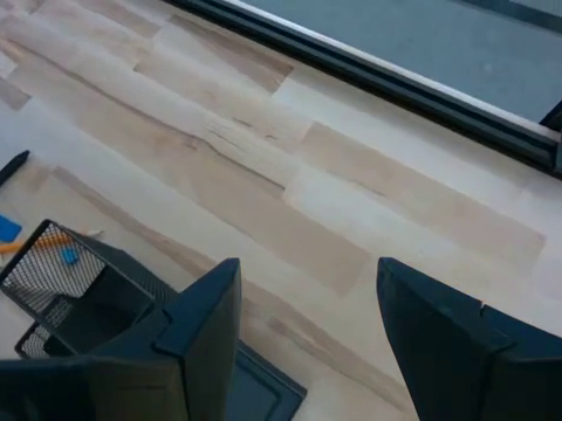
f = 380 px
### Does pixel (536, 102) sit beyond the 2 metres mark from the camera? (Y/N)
N.

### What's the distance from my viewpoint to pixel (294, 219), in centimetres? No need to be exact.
35 centimetres.

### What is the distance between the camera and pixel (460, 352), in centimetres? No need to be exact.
7 centimetres.

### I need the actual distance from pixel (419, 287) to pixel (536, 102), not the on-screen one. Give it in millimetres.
1609 millimetres.

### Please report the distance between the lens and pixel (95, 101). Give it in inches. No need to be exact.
17 inches.

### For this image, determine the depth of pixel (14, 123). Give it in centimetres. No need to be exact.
43 centimetres.

